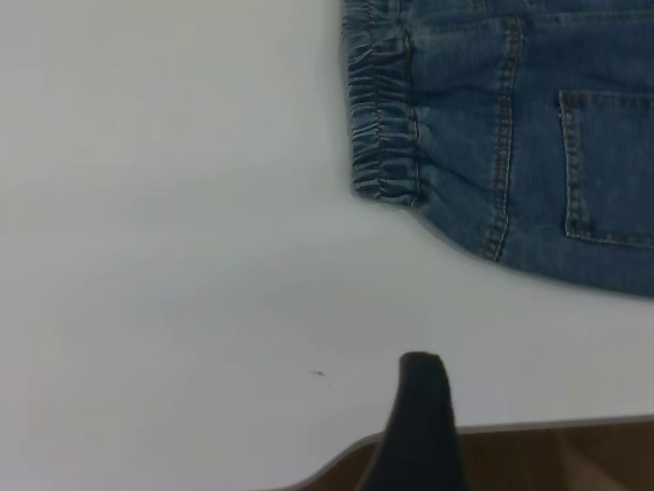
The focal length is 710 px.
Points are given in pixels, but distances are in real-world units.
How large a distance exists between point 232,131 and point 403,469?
0.343 metres

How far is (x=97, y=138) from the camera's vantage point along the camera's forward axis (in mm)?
409

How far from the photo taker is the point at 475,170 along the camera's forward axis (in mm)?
398

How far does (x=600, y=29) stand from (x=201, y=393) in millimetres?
312

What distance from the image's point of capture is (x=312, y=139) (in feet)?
1.352

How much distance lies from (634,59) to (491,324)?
189mm

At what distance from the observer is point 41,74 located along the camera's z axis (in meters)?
0.427

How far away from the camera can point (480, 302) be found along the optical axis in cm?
37.2

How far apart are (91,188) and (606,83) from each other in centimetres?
30.0

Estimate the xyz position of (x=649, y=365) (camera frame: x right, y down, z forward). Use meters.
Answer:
(0.163, 0.061, 0.360)

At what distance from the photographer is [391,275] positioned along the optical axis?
0.378 metres

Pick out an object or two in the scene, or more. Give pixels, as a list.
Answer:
- waistband (380, 103)

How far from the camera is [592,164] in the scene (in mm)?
399

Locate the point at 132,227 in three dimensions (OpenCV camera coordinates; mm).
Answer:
(-104, -10, 388)

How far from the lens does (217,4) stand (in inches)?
17.89
